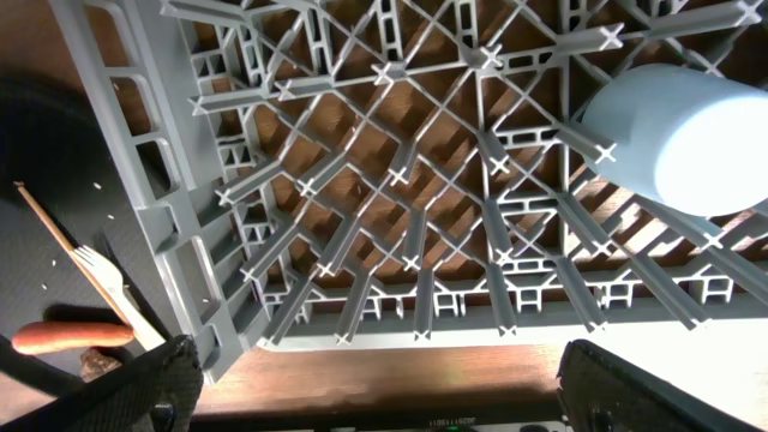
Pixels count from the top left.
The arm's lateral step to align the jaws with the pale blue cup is 133mm to the right.
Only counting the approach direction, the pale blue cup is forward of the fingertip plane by 102mm.
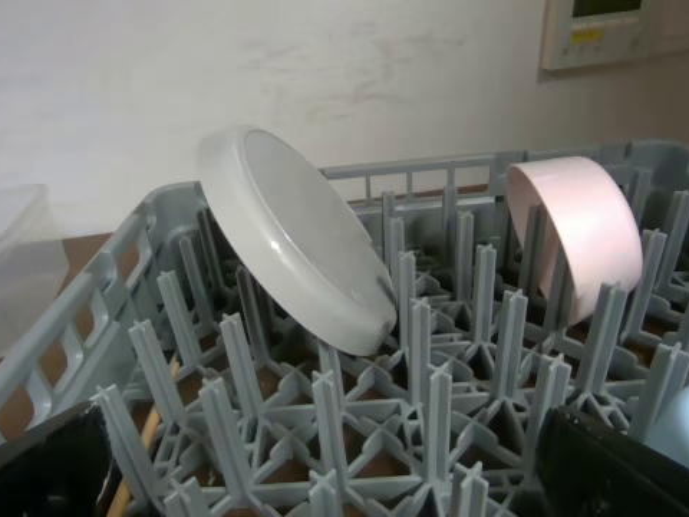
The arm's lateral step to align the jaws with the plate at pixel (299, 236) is 16mm to the left.
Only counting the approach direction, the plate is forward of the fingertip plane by 176mm.
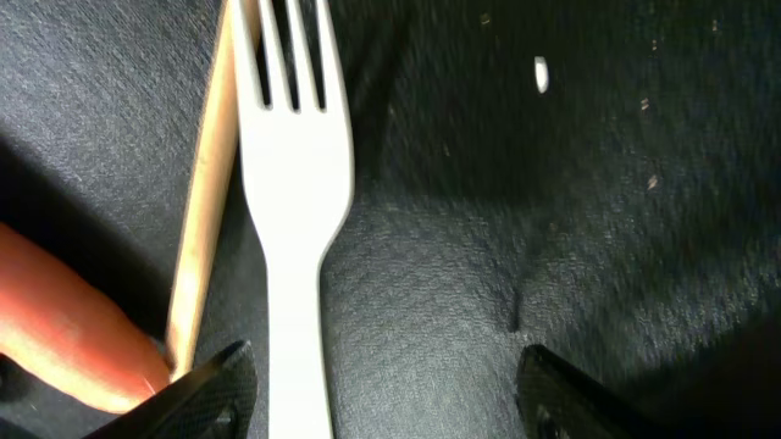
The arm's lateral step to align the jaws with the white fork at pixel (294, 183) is 21mm to the left.
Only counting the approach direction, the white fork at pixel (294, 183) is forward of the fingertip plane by 15mm.
